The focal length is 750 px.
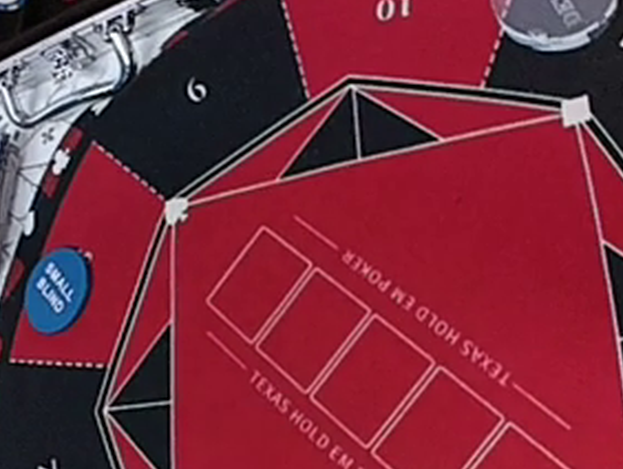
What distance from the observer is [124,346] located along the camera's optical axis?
1.215 feet

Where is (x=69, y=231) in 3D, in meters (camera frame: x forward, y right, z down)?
(0.413, -0.137, -0.003)

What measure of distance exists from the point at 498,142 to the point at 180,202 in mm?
164

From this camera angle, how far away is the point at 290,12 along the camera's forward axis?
15.67 inches

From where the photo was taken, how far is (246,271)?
35.3 centimetres

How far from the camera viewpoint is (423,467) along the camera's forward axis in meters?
0.286

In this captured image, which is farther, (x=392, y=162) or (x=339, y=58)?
(x=339, y=58)

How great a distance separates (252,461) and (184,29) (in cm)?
24.9

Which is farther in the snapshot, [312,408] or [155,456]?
[155,456]

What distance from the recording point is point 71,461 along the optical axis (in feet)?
1.186

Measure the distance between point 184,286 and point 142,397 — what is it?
58 mm

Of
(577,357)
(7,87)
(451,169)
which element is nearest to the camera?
(577,357)

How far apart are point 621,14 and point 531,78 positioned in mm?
54

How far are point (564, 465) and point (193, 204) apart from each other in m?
0.220

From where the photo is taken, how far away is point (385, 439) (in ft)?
0.973

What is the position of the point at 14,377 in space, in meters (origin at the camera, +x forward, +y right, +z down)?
(0.399, -0.169, 0.078)

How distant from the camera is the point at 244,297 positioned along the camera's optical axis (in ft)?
1.145

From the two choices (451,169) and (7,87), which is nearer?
(451,169)

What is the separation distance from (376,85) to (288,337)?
5.00 inches

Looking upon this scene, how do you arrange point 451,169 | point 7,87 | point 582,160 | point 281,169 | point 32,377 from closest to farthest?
point 582,160
point 451,169
point 281,169
point 32,377
point 7,87

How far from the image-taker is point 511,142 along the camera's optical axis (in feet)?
1.041

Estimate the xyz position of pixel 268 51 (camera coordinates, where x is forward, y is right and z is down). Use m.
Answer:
(0.394, -0.023, -0.097)

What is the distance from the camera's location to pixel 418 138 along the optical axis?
1.109 ft
